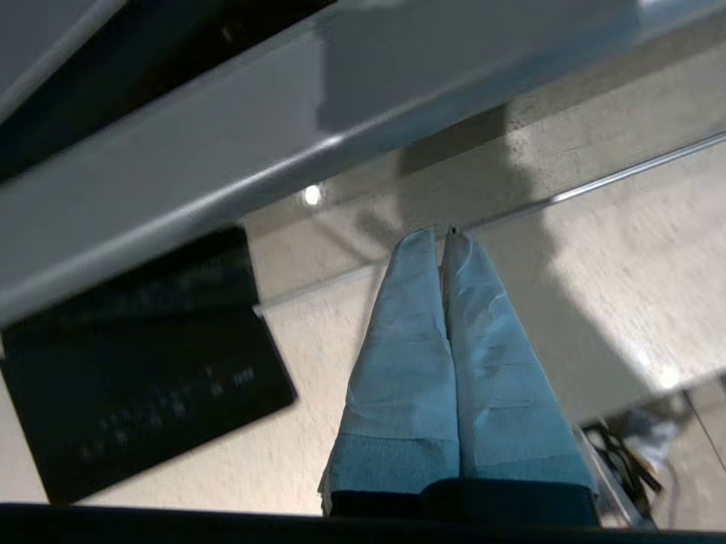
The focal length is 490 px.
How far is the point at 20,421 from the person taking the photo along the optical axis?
52.5 cm

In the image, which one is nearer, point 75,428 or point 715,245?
point 715,245

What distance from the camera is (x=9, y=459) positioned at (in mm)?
537

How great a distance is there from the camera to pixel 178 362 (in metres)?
0.460

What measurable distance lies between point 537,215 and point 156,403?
38.3 cm

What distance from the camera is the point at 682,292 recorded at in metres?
0.332

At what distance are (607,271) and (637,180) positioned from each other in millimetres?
69

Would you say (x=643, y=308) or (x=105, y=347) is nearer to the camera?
(x=643, y=308)

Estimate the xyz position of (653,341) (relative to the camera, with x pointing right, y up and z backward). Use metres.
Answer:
(0.210, -0.050, -0.339)

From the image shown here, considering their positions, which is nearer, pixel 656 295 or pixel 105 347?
pixel 656 295

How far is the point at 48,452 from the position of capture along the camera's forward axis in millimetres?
515

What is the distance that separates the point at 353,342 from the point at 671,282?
0.803ft

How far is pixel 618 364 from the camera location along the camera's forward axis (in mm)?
347

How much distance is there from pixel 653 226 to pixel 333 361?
26.8cm

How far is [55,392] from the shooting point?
1.669 feet

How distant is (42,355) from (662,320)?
0.572 metres

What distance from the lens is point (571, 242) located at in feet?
1.158

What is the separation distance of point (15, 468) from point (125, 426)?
0.160 metres

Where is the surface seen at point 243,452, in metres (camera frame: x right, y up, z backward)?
(-0.107, -0.163, -0.445)

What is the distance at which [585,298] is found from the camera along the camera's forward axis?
1.153 feet

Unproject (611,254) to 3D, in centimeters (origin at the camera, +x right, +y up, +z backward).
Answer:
(18.1, 1.3, -34.5)
